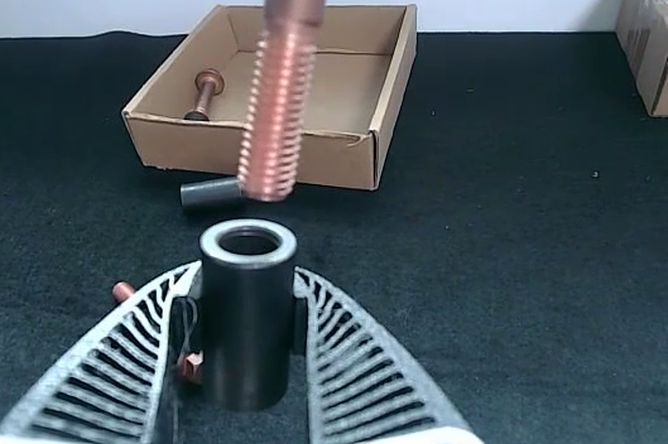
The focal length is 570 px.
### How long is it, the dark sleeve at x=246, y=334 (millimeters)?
About 41 mm

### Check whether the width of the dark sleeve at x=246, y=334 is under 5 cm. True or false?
True

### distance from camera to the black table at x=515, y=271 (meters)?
About 0.266 m

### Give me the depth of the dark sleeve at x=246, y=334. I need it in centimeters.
About 11.6 cm

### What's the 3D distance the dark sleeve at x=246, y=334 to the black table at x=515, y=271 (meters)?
About 0.190 m

